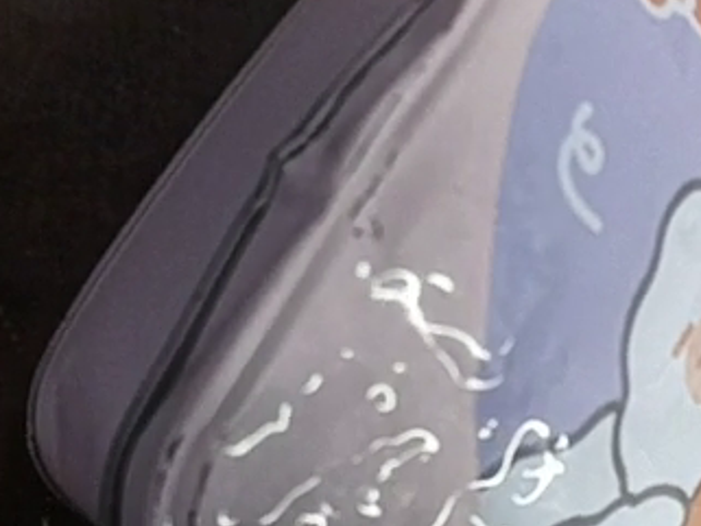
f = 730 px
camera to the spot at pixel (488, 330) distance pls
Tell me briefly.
Roughly 0.077 m from the viewpoint.
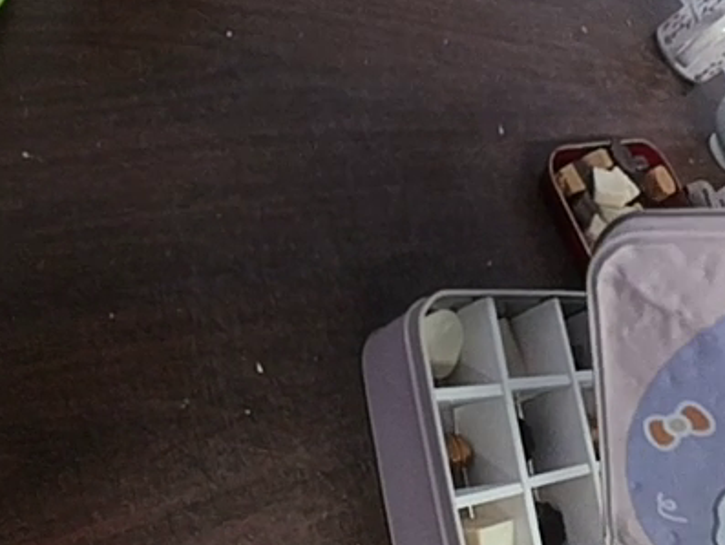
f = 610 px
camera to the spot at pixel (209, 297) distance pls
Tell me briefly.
Roughly 0.281 m from the viewpoint.
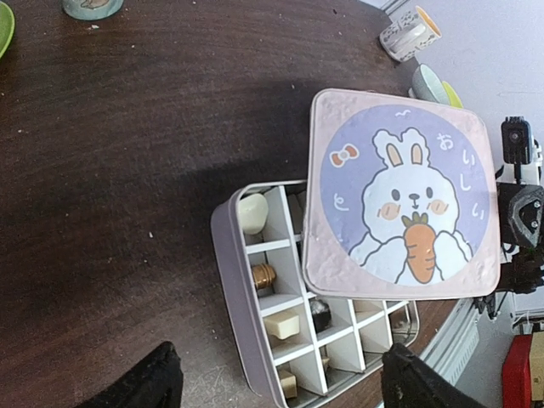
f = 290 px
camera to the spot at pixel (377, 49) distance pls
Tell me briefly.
Roughly 0.520 m from the viewpoint.
